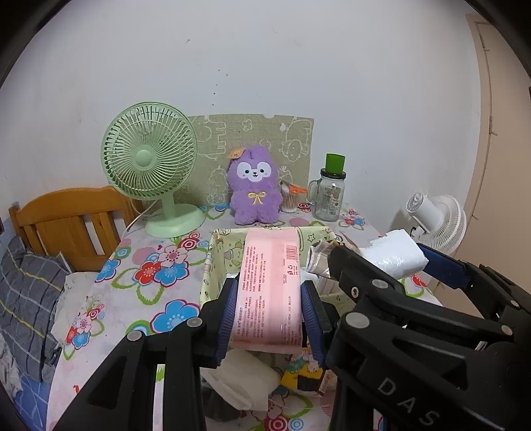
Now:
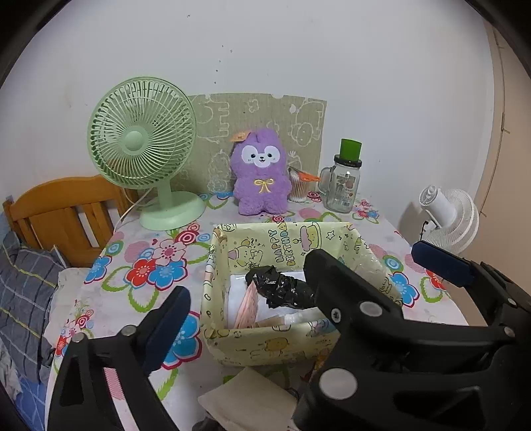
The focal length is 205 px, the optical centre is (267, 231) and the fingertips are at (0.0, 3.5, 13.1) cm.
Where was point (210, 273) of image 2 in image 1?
[208, 265]
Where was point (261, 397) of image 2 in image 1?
[249, 367]
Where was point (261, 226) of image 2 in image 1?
[252, 231]
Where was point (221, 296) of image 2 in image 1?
[218, 286]
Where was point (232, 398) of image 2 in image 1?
[225, 366]
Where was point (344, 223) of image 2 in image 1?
[323, 227]
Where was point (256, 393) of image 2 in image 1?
[245, 364]
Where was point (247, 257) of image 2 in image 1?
[240, 257]
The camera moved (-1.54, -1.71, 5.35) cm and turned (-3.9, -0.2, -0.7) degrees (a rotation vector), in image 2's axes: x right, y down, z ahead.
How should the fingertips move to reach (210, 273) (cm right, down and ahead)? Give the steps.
Same point in image 1: (208, 265)
Lens distortion: small
With the camera's turn undone = (208, 265) rotated by (3.9, 0.2, 0.7) degrees = (209, 250)
Parallax in y = 250 − 273 = -23 px
Pixels from centre = 250 − 231 = 19 px
Depth = (focal length × move down − pixels from centre × move ahead) ÷ parallax = (205 × (-1.71) − 19 × 5.35) ÷ (-23) = (-350.55 − 101.65) ÷ (-23) = -452.2 ÷ (-23) = 19.7 cm
Right of the camera ≈ -5.8 cm
Down from the camera ≈ 4.2 cm
Offset = (right, down, depth) − fingertips = (-5.8, 4.2, 19.7) − (0.0, 3.5, 13.1) = (-5.8, 0.7, 6.6) cm
Is that point where the fingertips would close? no
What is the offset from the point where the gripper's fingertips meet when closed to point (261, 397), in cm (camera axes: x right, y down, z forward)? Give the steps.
Same point in image 1: (249, 367)
Lens distortion: too large to triangulate
Depth ≈ 14.2 cm
Right of the camera ≈ -0.6 cm
Down from the camera ≈ 15.2 cm
Offset = (right, down, depth) − fingertips = (-0.6, 15.2, 14.2) − (0.0, 3.5, 13.1) = (-0.6, 11.7, 1.1) cm
Is that point where the fingertips would close? no
